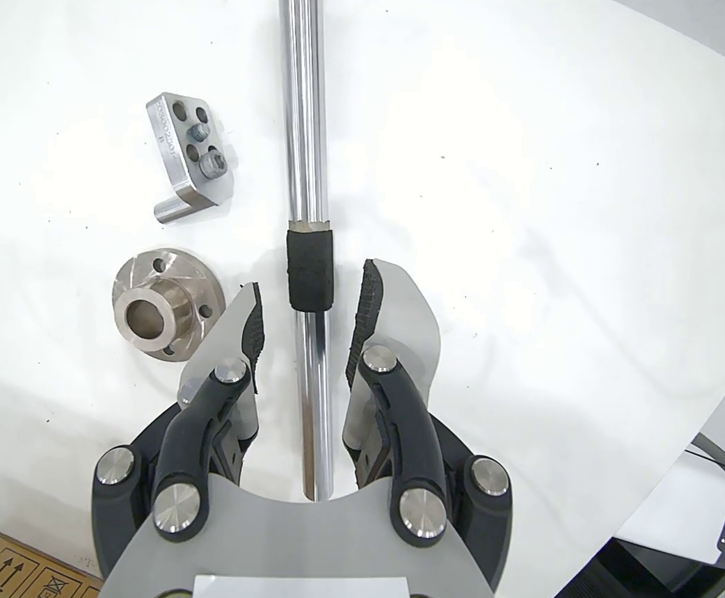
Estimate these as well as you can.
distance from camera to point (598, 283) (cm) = 14.9
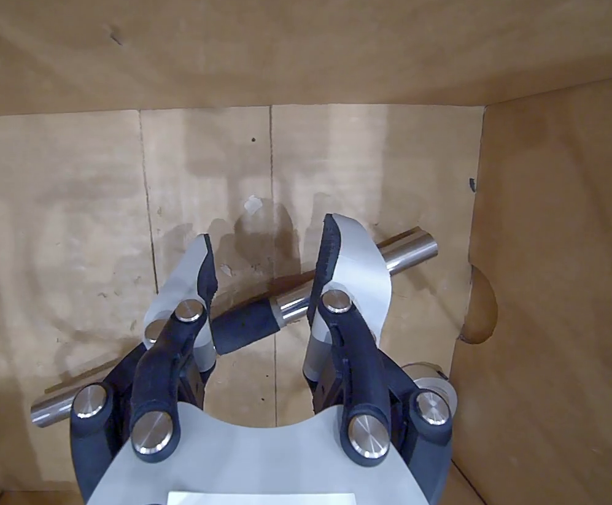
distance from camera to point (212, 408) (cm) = 57.8
